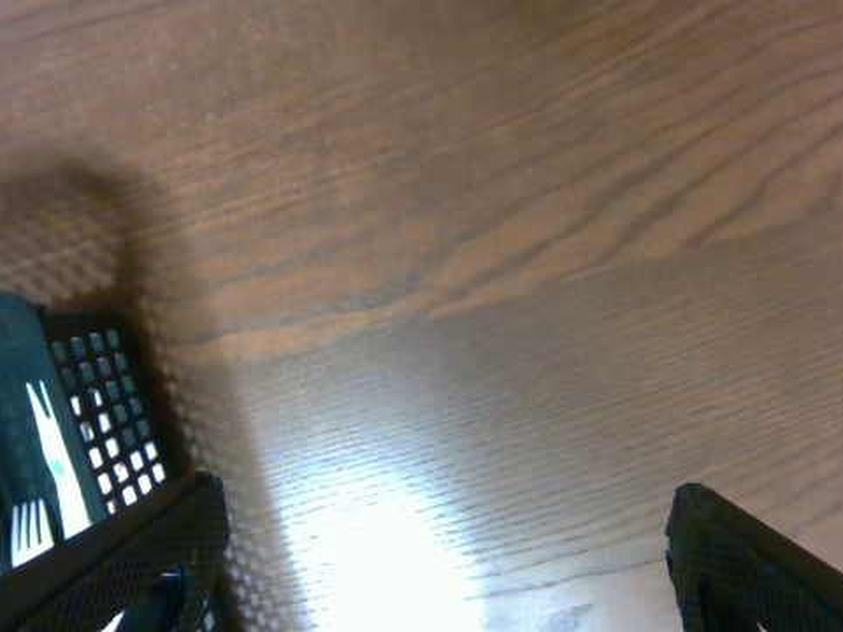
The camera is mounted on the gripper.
Operator: Along the gripper's pointing direction, would the white fork seen at x=32, y=538 lie beyond a 8 cm advance?
A. No B. Yes
Robot: B
Operator: Can you see if the white fork seen at x=32, y=538 is left of the fingertips?
A. Yes B. No
Robot: A
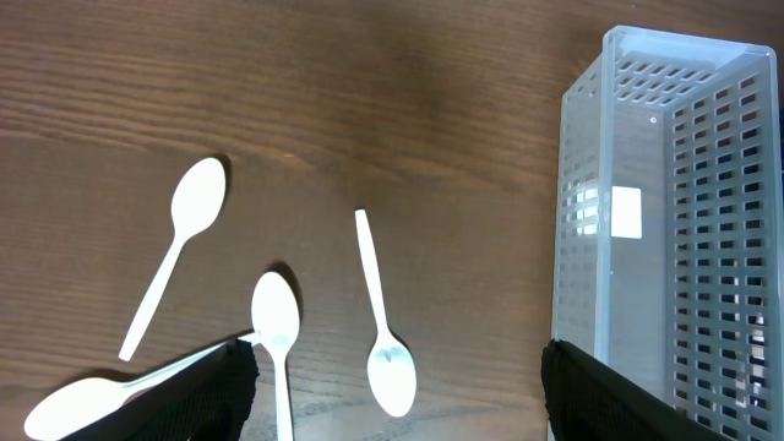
Operator: Along the gripper's pointing direction, would the container seen at x=668, y=281 lie beyond a 40 cm advance?
A. Yes B. No
Robot: B
Operator: Can you see if the container seen at x=668, y=281 is left of the fingertips?
A. No B. Yes
Robot: A
